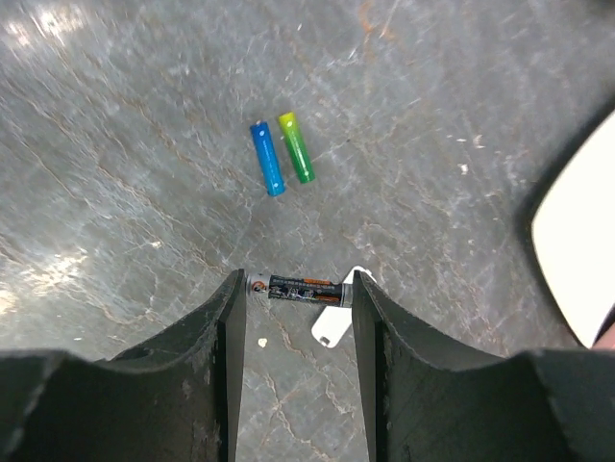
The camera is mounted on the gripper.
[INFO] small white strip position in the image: (x=333, y=322)
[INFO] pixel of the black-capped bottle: No black-capped bottle visible.
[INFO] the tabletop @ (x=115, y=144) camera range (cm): 19.1
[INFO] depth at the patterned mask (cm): Not in frame.
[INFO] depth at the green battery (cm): 22.3
